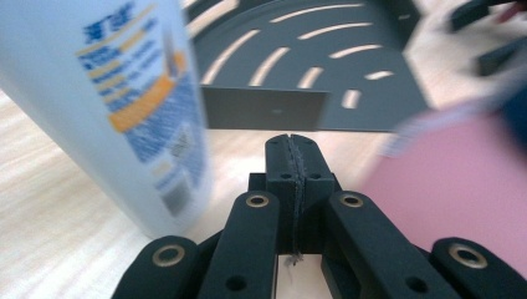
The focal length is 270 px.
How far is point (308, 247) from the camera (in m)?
0.086
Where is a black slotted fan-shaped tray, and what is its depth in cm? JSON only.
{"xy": [321, 46], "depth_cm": 26.7}
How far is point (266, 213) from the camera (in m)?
0.068
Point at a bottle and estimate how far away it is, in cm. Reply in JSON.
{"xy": [97, 72], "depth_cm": 6.5}
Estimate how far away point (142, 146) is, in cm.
9.0
